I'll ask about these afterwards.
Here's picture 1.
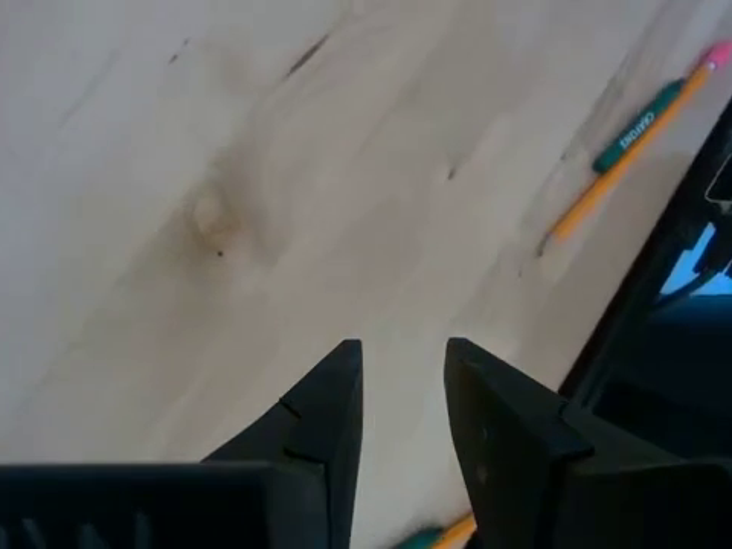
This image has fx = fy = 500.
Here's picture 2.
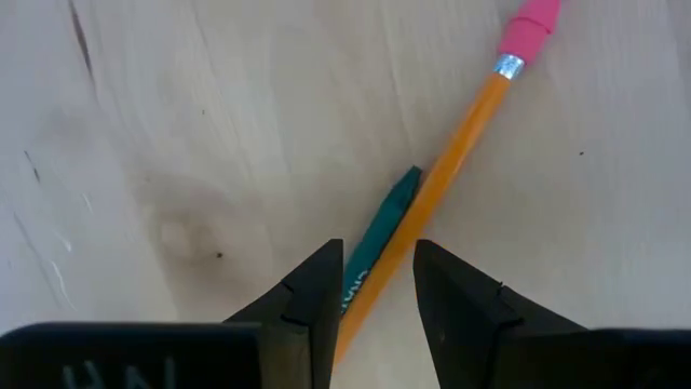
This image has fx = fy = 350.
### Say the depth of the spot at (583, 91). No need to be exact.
approximately 112 mm

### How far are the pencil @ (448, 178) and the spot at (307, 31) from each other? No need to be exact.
approximately 68 mm

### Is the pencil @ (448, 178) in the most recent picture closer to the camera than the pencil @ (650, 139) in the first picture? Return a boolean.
true

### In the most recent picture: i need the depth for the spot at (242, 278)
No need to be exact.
approximately 131 mm

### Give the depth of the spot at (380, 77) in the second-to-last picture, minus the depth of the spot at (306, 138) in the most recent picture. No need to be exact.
102 mm

